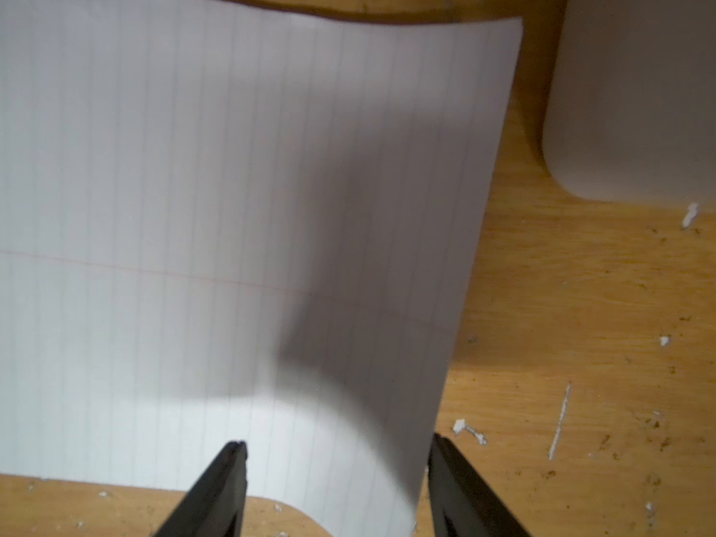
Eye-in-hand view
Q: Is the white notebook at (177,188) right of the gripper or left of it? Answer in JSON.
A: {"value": "left"}
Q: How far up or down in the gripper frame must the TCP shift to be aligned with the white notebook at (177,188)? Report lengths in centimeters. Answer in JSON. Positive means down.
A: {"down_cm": -6.6}
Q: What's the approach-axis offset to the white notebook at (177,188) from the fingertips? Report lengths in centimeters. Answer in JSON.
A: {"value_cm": 3.8}
